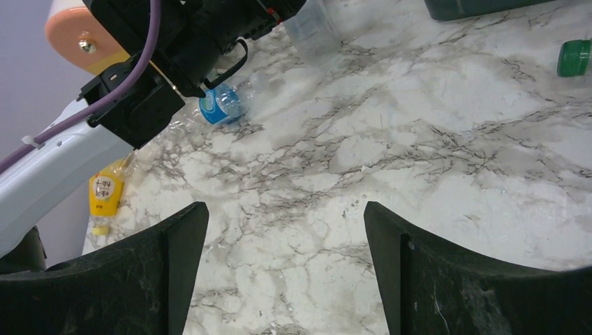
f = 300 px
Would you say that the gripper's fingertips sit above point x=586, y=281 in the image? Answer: yes
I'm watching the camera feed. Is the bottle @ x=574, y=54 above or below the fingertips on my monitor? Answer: above
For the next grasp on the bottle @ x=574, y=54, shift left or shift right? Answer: right
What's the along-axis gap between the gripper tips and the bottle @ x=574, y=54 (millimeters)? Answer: about 164 millimeters
